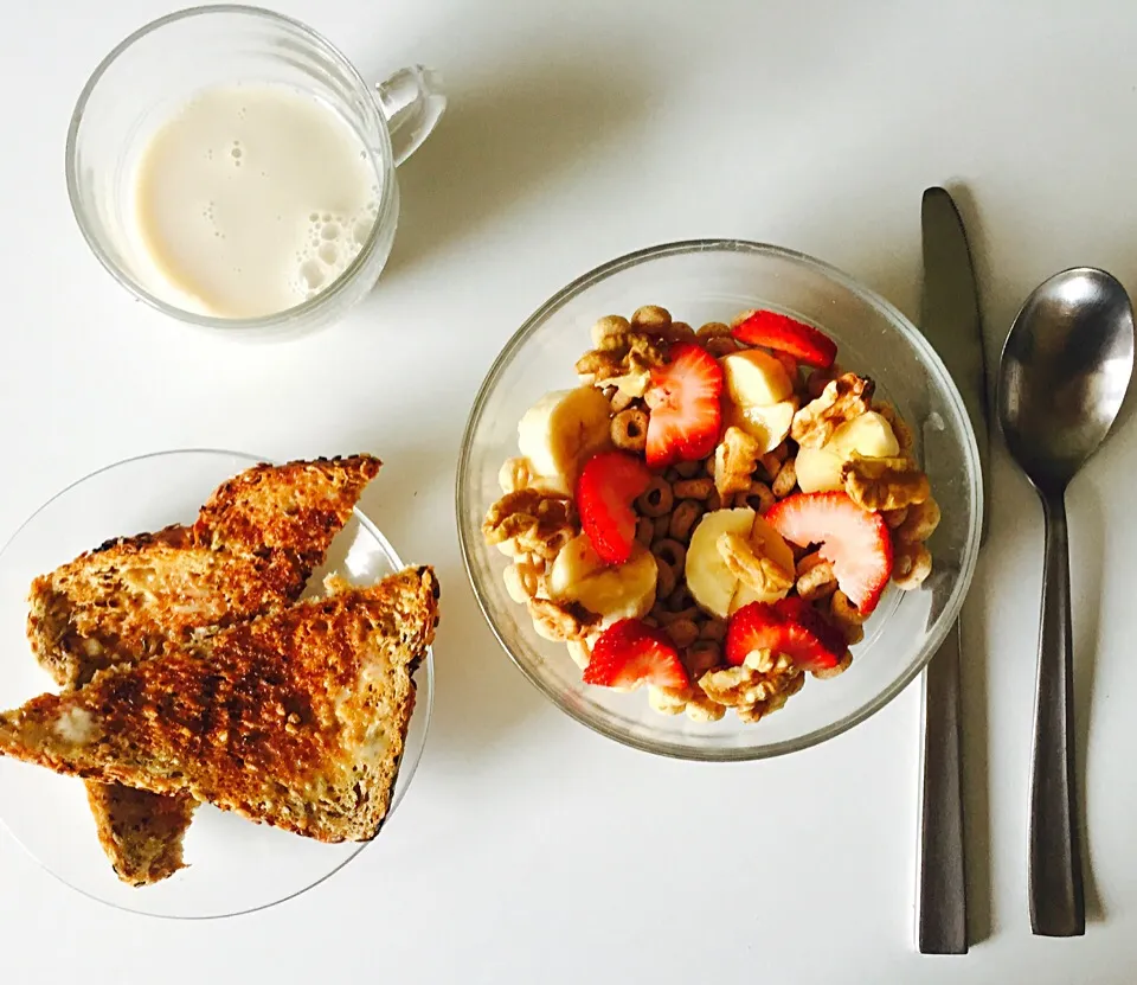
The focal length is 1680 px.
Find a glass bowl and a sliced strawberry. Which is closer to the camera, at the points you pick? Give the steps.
Glass bowl: pixel (699, 304), depth ≈ 51.4 cm
Sliced strawberry: pixel (683, 407), depth ≈ 46.7 cm
Compare the depths: 46.7 < 51.4
Closer to the camera: sliced strawberry
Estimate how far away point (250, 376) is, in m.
0.521
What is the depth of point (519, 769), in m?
0.515
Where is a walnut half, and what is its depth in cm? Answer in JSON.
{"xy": [532, 522], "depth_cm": 45.8}
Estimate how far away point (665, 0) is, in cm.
52.6
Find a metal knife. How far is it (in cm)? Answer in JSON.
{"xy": [945, 663], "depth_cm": 50.3}
